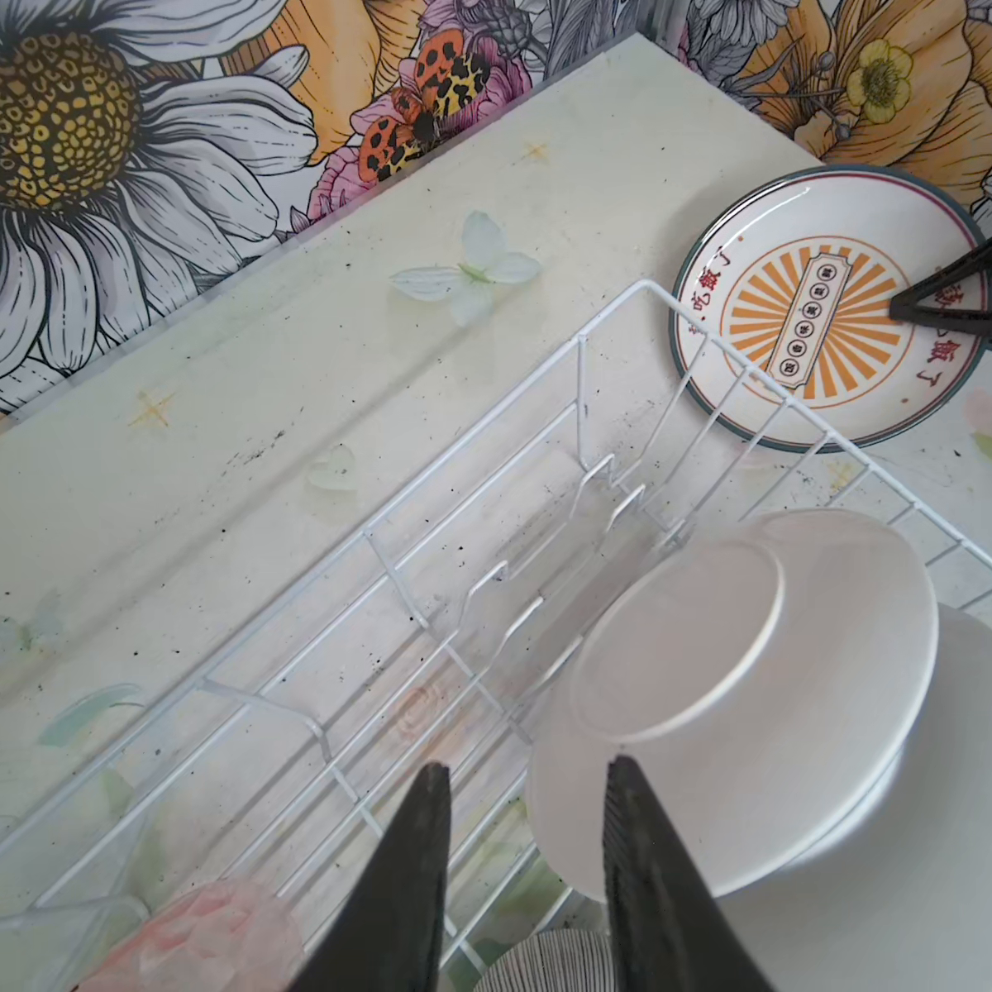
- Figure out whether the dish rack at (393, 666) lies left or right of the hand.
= left
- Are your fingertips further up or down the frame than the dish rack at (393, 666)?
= down
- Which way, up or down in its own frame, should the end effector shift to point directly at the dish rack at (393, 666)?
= down
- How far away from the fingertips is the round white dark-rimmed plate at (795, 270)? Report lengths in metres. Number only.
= 0.432
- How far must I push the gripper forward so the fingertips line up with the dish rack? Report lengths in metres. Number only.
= 0.192
